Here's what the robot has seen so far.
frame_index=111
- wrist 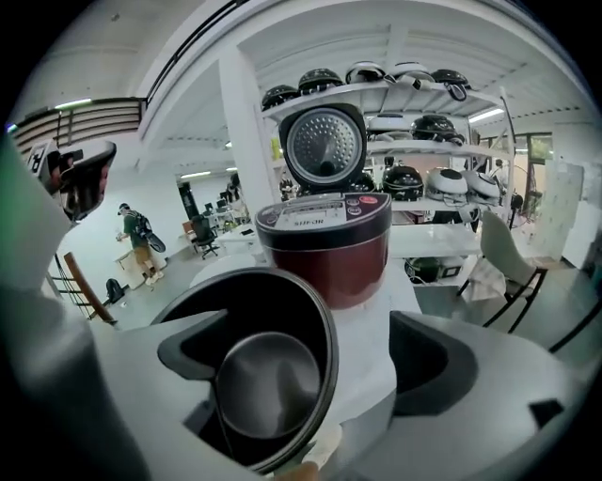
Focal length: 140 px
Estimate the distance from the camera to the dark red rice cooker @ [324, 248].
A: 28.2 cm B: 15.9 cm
B
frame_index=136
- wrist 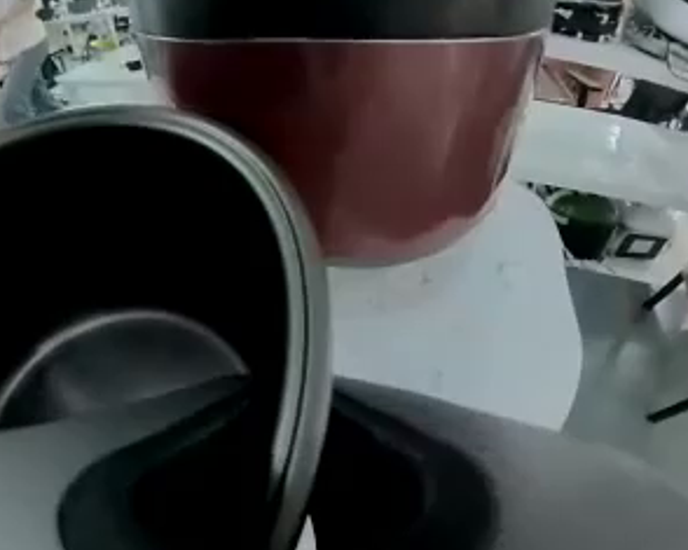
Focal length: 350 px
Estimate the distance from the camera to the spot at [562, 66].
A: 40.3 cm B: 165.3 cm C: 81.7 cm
B
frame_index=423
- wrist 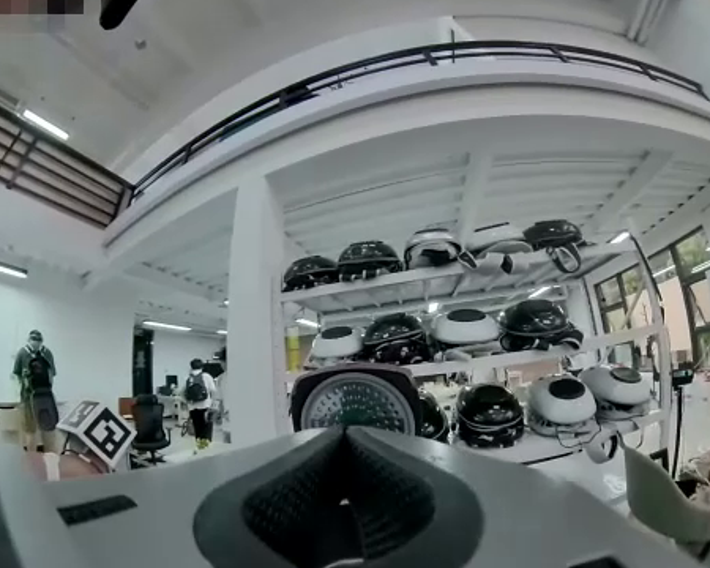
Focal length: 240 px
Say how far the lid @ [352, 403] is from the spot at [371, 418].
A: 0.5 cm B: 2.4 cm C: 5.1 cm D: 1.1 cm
C
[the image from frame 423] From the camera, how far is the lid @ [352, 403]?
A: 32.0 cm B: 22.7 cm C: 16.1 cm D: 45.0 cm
D
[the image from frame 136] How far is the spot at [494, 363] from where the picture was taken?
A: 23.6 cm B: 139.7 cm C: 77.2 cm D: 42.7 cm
A
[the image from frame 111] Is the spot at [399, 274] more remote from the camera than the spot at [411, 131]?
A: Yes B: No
B
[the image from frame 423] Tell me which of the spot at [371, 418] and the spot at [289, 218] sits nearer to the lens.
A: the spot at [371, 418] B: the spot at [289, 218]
A
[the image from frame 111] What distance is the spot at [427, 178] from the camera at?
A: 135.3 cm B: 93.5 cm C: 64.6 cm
B
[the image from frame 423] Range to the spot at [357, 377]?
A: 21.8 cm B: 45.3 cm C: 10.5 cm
B
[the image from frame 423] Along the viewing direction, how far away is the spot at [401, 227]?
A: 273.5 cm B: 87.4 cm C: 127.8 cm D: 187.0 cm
A
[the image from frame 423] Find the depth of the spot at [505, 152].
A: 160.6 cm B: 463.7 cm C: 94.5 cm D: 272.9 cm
A
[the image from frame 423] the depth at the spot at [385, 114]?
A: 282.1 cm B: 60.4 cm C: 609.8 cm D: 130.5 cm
D
